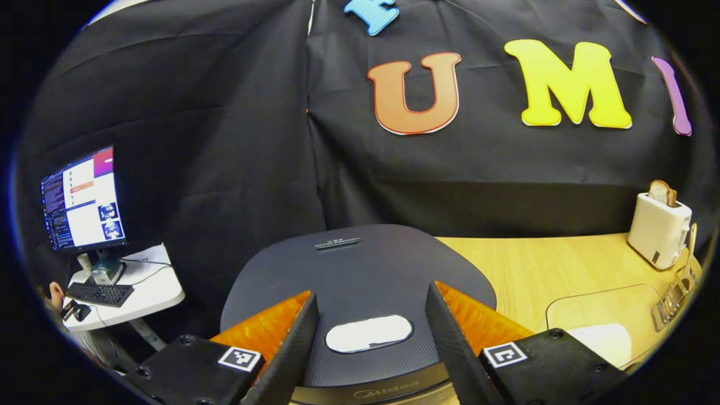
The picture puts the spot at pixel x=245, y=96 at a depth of 69.7 centimeters.
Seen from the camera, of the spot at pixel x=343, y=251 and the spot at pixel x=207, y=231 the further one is the spot at pixel x=207, y=231.
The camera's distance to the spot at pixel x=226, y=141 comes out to 70.1 centimeters.
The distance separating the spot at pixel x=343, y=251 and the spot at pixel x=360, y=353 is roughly 11.8 centimeters.
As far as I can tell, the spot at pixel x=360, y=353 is 10.5 centimeters from the camera.
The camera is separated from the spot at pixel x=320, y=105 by 77.9 centimeters.
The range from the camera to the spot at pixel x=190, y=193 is 66.7 centimeters.
